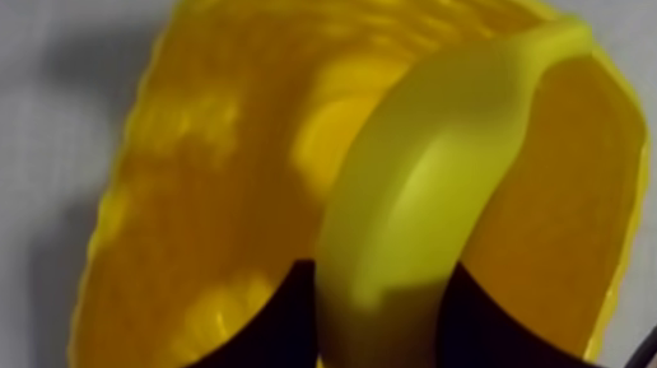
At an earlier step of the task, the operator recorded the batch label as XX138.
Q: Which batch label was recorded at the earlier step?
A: XX138
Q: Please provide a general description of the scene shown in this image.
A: A yellow banana, possibly artificial, is held near the dark fingers of a gripper at the bottom of the view. Behind it is a yellow container with textured walls, resting on a pale grey surface. The image is somewhat blurry, and a shadow falls on the surface at the left.
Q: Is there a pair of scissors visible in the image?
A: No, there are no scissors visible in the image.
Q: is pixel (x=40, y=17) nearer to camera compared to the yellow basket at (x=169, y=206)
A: No.
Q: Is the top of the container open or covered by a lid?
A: Open, without a lid
